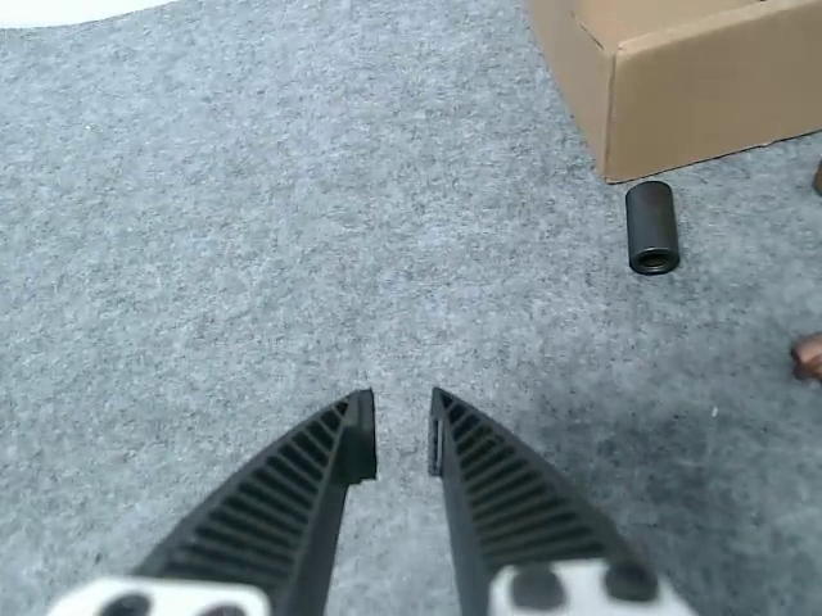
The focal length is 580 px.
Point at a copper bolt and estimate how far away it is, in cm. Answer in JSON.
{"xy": [805, 352], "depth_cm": 19.0}
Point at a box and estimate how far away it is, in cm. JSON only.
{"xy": [672, 84], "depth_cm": 21.6}
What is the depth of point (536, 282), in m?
0.241
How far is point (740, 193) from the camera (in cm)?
24.1
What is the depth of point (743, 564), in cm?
17.5
